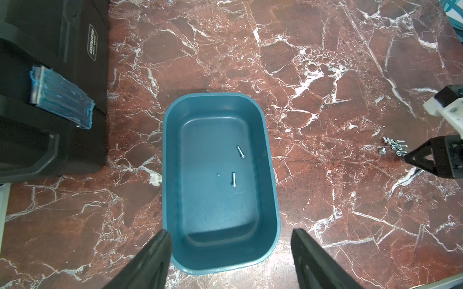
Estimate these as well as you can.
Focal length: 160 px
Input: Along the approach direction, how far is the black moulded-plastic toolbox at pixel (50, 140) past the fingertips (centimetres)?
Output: 9.9
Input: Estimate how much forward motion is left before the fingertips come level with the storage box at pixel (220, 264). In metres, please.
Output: 0.064
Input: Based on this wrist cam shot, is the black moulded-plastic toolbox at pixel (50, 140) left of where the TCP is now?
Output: yep
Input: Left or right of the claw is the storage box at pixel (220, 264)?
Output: left
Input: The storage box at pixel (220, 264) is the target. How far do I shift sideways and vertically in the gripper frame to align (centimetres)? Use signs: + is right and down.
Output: -1.4, 14.7
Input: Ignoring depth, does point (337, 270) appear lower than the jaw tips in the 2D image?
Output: yep
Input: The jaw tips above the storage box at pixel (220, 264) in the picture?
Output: yep
